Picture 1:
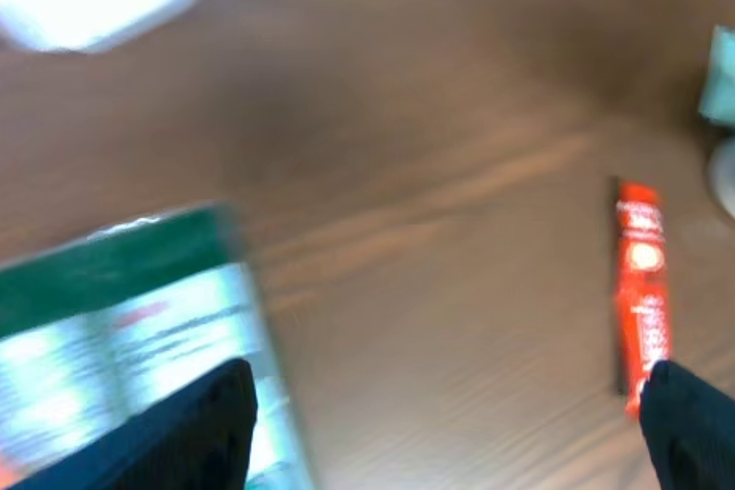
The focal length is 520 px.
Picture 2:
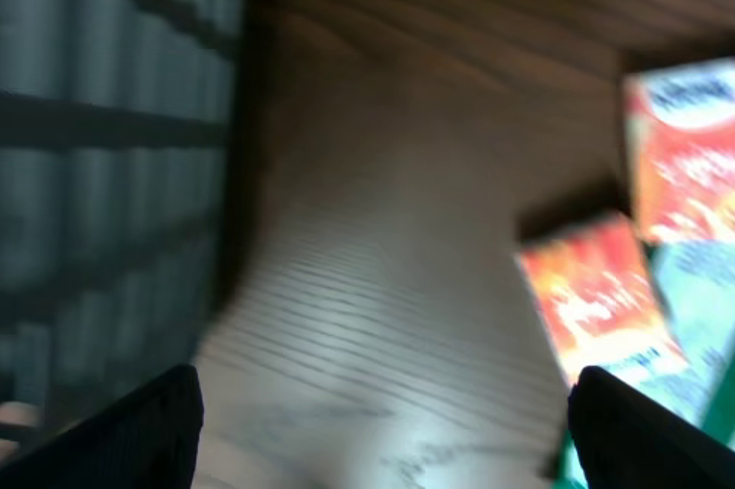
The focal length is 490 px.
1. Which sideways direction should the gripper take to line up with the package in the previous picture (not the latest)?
Left.
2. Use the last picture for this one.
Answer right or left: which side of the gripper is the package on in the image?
Right.
